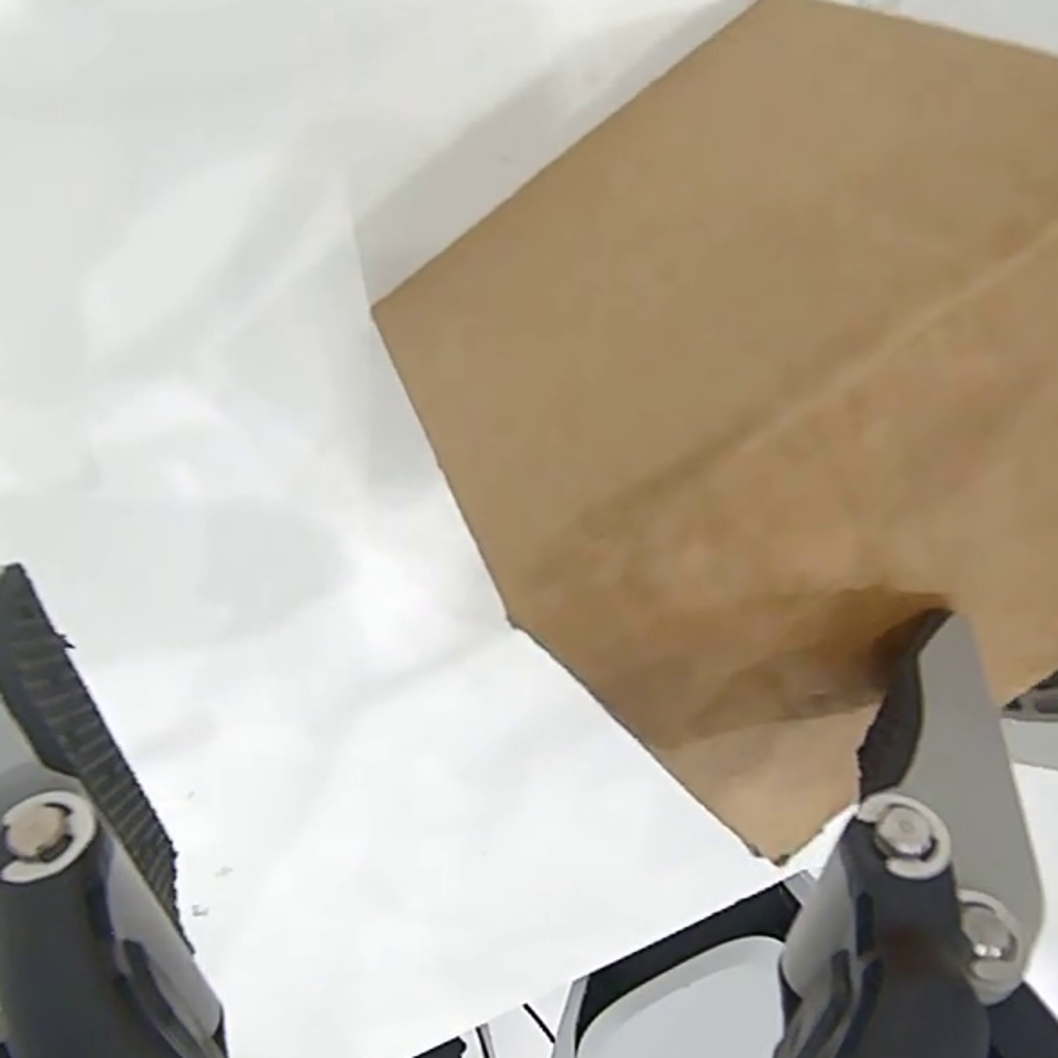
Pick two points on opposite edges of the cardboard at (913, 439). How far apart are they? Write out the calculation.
True span ≈ 10.6 cm
Endpoints: (686, 60), (1051, 668)
Span in the image = √((1051 - 686)² + (668 - 60)²) = 709 px
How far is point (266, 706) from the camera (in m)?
0.194
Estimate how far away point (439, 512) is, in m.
0.174
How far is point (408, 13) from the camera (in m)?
0.117
